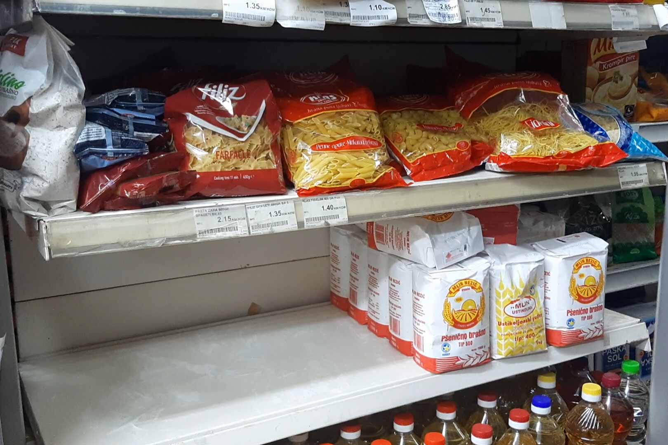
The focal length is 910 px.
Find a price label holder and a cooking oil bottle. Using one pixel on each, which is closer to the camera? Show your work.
Price label holder: at (220, 221), depth ≈ 134.6 cm
Cooking oil bottle: at (553, 395), depth ≈ 177.6 cm
Comparison: 134.6 < 177.6
Closer to the camera: price label holder
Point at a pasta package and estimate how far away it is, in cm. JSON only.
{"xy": [530, 124], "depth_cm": 162.1}
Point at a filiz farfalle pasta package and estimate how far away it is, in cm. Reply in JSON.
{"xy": [229, 137], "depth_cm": 140.8}
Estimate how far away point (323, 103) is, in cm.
151.4
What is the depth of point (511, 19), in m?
1.48
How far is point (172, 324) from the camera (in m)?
1.82
